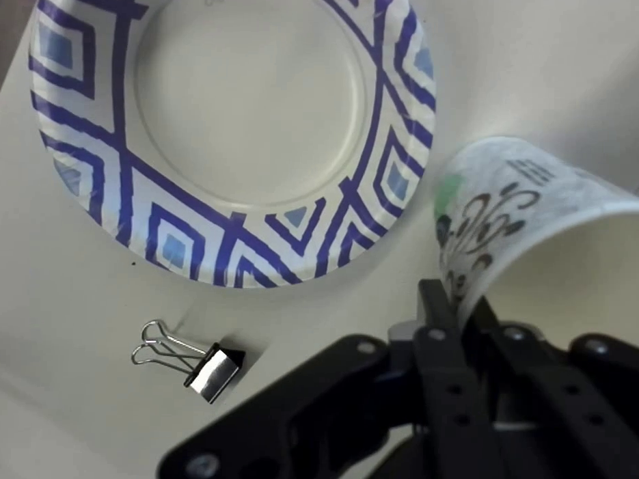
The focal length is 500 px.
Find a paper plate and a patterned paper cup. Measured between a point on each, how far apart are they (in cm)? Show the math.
Paper plate: pixel (237, 111), depth ≈ 21.9 cm
Patterned paper cup: pixel (586, 260), depth ≈ 20.2 cm
Difference across the image ≈ 15.9 cm
Depth difference = 21.9 − 20.2 = 1.7 cm
Total distance = √(difference across the image² + depth difference²) = √(15.9² + 1.7²) = 16.0 cm
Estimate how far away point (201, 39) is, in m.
0.205
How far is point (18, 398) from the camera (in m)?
0.295
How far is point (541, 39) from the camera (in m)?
0.213
